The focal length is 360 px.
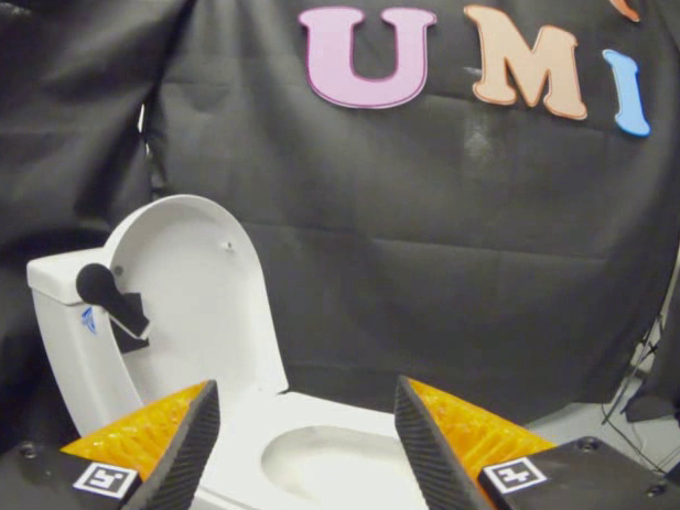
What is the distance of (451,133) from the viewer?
0.718 m

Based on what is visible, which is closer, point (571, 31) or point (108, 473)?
point (108, 473)

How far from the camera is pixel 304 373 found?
34.20 inches

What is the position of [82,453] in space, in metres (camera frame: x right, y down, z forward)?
(-0.075, 0.069, 0.070)

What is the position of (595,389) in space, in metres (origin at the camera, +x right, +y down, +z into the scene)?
(0.885, 0.526, 0.922)

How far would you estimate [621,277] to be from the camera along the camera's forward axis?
76.8 centimetres

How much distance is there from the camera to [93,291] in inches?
10.60

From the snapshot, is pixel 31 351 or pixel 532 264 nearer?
pixel 31 351

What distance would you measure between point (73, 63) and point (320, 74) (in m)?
0.526

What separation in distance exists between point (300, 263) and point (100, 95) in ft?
1.985

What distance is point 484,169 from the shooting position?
73.3 cm

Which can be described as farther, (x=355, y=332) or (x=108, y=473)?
(x=355, y=332)

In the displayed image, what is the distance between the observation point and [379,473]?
0.485 m

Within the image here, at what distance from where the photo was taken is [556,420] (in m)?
0.934

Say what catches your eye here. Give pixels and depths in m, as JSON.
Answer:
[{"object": "white tank", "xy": [64, 279], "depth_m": 0.286}, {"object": "black knob-and-bracket fitting", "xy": [109, 297], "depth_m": 0.285}, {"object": "pale floor", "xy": [582, 416], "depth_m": 0.919}]

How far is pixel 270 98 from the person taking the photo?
73.6 centimetres

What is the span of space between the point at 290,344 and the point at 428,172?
56.1 cm

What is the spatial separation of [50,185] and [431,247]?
2.499 ft
